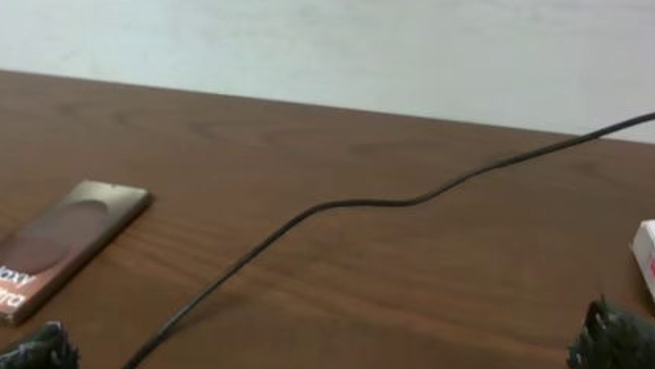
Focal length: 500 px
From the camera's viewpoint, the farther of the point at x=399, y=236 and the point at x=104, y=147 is the point at x=104, y=147.
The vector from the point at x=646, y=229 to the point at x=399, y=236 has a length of 17.3 cm.
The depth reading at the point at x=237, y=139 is 55.2 cm.
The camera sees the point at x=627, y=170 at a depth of 50.2 cm.
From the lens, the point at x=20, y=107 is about 62.4 cm away.
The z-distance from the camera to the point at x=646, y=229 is 35.5 cm.
